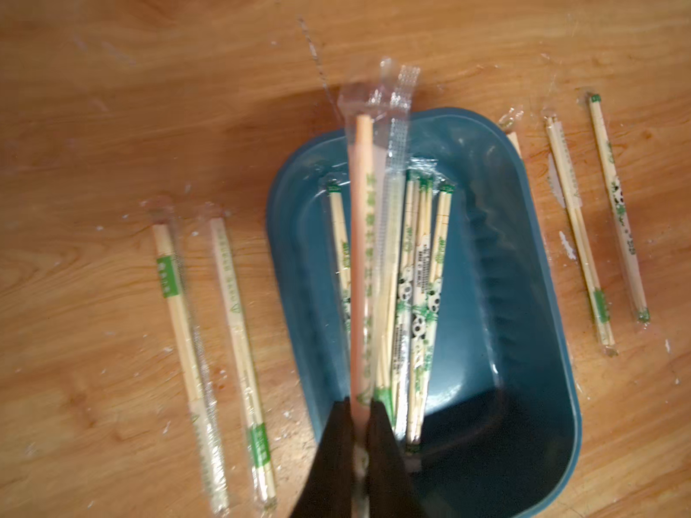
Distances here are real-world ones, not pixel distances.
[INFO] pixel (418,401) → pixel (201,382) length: 165 mm
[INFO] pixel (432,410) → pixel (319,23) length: 308 mm
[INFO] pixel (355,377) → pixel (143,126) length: 233 mm
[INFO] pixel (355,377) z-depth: 88 mm
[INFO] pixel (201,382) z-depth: 219 mm
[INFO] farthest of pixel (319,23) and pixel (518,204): Pixel (319,23)
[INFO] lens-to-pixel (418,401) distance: 229 mm
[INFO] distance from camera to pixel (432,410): 239 mm
